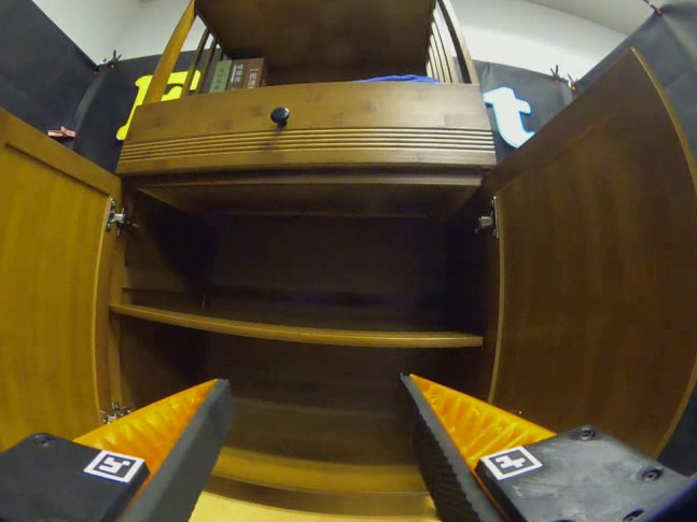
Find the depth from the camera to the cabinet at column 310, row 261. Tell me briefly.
Looks like 74.0 centimeters.
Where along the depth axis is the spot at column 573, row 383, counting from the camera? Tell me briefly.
Approximately 22.0 centimeters.
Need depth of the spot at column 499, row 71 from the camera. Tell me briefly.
Looks like 103.4 centimeters.
